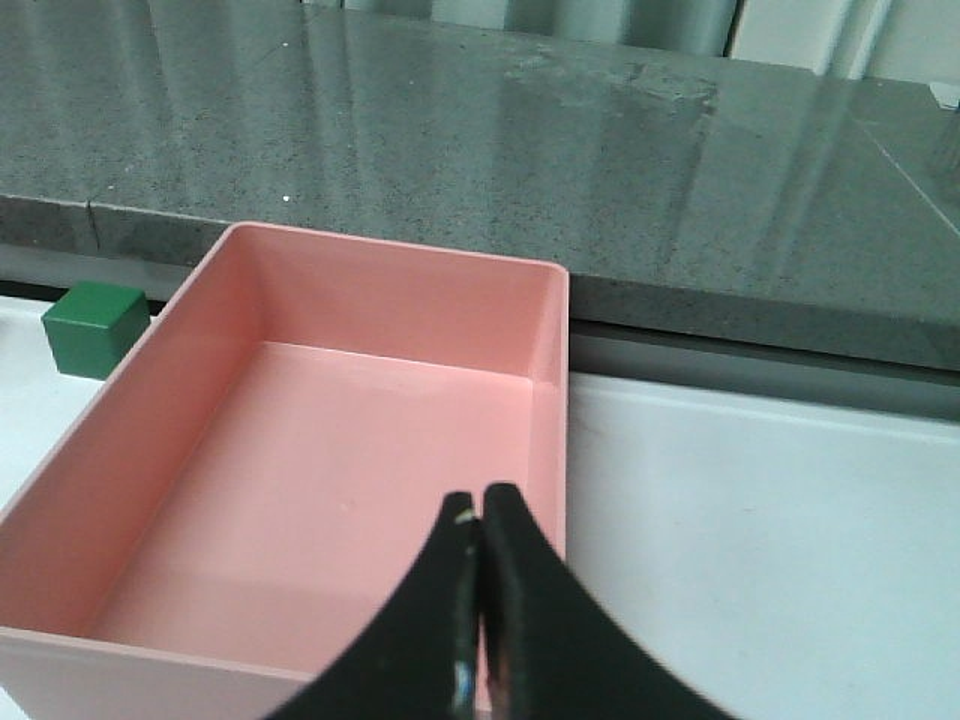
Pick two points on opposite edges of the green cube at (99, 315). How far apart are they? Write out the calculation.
Actual size ≈ 7.2 cm
Opposite edges: (57, 366), (125, 286)
Size in pixels = √((125 − 57)² + (366 − 286)²) = 105 px
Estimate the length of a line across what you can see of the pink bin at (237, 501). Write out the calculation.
Actual size ≈ 24.1 cm
Opposite edges: (38, 471), (564, 471)
Size in pixels = 564 − 38 = 526 px
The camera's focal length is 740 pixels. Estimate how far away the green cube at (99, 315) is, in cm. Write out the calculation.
Depth = focal length × actual size / size in pixels = 740 × 7.2 / 105 = 50.7 cm
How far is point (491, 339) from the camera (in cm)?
55.1
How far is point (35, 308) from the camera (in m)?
0.581
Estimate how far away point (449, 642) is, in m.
0.073
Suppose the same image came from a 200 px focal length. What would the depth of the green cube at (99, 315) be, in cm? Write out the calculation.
Depth = focal length × actual size / size in pixels = 200 × 7.2 / 105 = 13.7 cm
